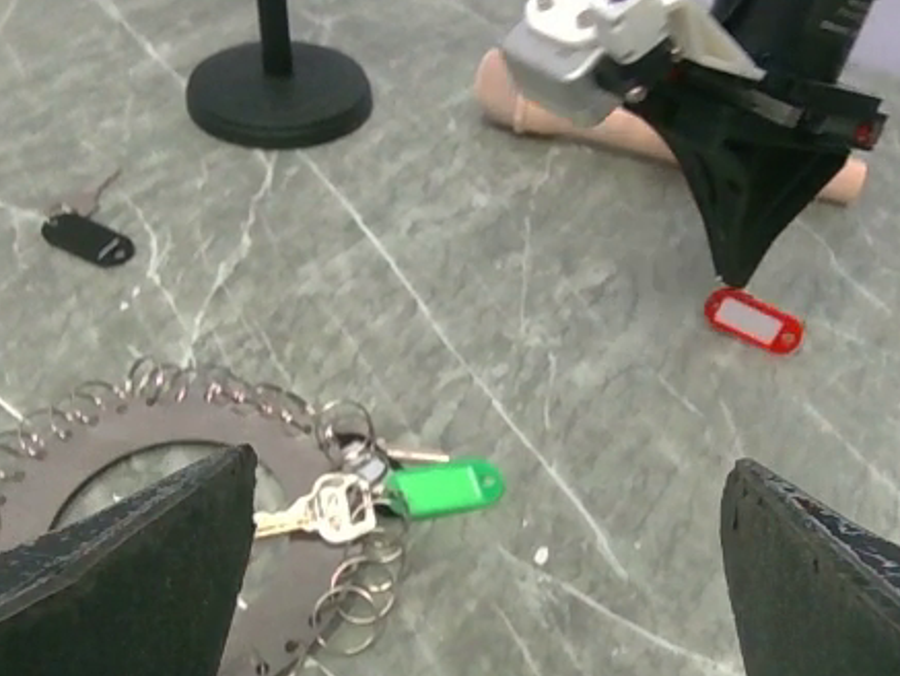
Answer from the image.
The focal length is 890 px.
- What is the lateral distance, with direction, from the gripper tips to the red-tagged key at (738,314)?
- right 11.0 cm
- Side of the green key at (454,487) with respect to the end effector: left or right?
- left
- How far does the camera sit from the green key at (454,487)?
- 35.0 cm
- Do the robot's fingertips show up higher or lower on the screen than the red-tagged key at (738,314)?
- lower
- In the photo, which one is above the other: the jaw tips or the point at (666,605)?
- the jaw tips
